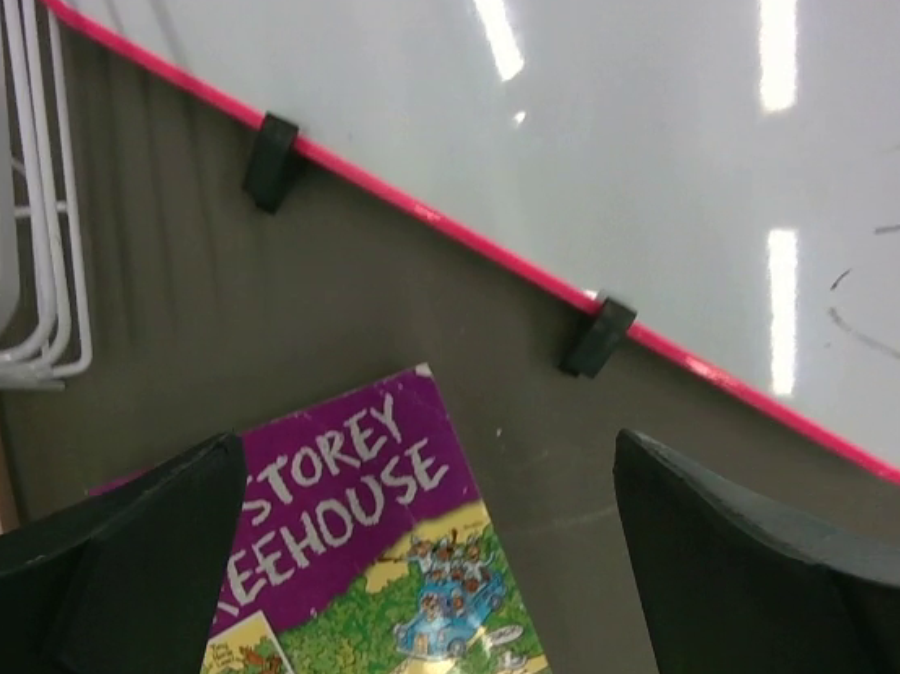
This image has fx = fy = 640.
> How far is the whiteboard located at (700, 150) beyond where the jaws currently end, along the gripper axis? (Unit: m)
Roughly 0.120 m.
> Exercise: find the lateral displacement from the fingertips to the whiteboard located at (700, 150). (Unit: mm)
Right 95 mm.
